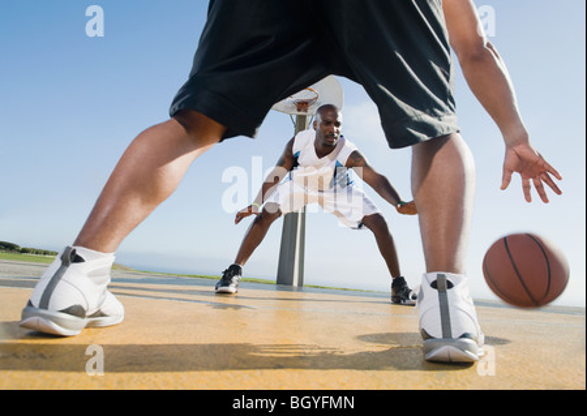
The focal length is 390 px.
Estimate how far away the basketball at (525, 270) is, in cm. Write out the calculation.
Opposite edges: (482, 270), (569, 270)
Physical size ≈ 33.3 cm
Size in the image = 569 - 482 = 87 px
Distance from the camera = focal length · physical size / size in the image = 390 · 33.3 / 87 = 149.3 cm
